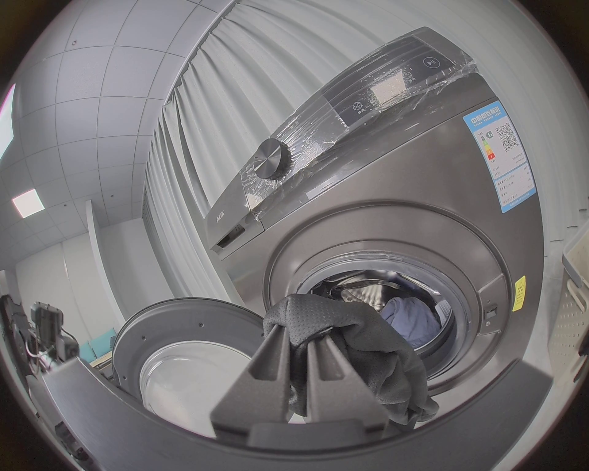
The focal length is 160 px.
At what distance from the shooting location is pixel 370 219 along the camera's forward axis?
0.18m

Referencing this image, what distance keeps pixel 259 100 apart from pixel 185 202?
988mm

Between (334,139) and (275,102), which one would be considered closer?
(334,139)

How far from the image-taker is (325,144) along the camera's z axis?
0.17 metres

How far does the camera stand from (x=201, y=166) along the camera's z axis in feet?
3.74

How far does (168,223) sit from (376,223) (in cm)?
204.4

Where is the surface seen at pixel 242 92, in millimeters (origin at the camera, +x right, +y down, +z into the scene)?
(-353, -956, 810)

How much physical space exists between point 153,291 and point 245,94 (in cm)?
361.4

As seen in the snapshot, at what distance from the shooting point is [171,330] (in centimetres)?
22.9

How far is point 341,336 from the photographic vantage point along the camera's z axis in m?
0.07

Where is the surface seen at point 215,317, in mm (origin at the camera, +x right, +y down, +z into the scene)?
(-156, 160, 271)

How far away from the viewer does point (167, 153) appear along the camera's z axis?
123.0cm

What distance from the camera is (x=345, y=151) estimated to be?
0.16 meters

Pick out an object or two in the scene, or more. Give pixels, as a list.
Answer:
- ceiling panel (28,203)

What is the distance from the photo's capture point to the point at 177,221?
1.36 metres

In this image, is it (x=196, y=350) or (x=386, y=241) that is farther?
(x=196, y=350)

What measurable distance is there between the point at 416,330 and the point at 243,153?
116.4 cm

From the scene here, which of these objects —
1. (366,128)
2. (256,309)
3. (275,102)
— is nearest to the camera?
(366,128)
